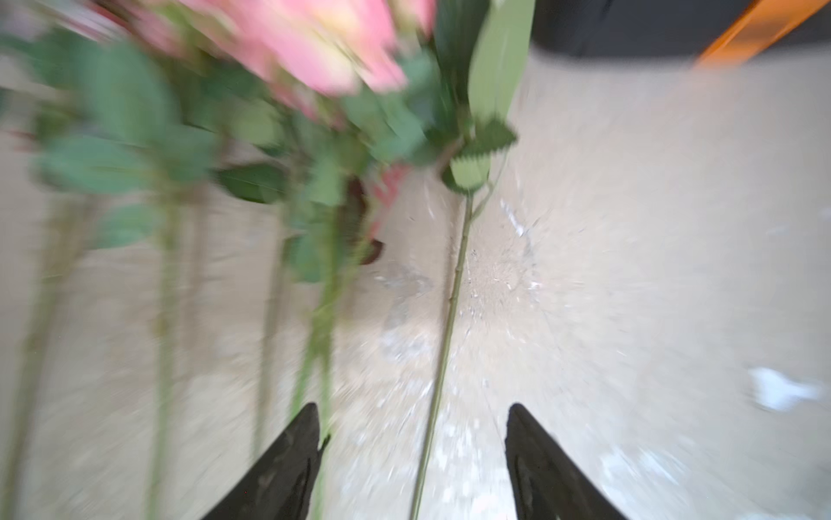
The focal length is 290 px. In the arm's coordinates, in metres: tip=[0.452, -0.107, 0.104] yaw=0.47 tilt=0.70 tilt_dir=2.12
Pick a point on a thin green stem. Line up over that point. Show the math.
Thin green stem: at (169, 291)
Spot straight below the gripper: (423, 378)
Offset right in the image ≈ -0.179 m
Offset up in the image ≈ 0.053 m
Image right, in the arm's axes = (cos(yaw), sin(yaw)) = (cos(0.47), sin(0.47)) = (0.892, 0.453)
Image up, in the arm's axes = (-sin(yaw), cos(yaw)) = (-0.453, 0.892)
Move = offset right × image right + offset up × image up = -0.179 × (0.892, 0.453) + 0.053 × (-0.453, 0.892) = (-0.184, -0.034) m
Goal = tip + move = (0.452, -0.107) + (-0.184, -0.034) = (0.268, -0.141) m
Length of the move = √((-0.184)² + (-0.034)²) = 0.187 m
Lined up to begin with (within 0.02 m)? 0.187 ≥ 0.02, so no
